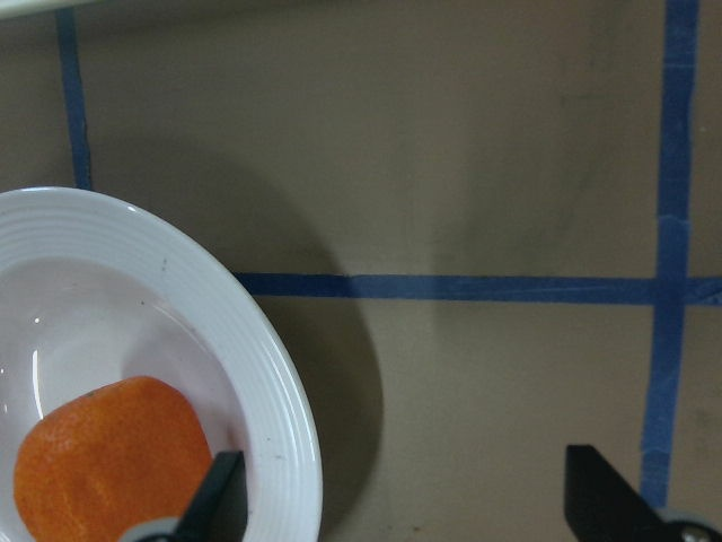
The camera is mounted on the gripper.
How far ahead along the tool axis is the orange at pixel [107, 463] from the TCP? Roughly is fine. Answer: 0.03 metres.
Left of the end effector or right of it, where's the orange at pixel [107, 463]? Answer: Left.
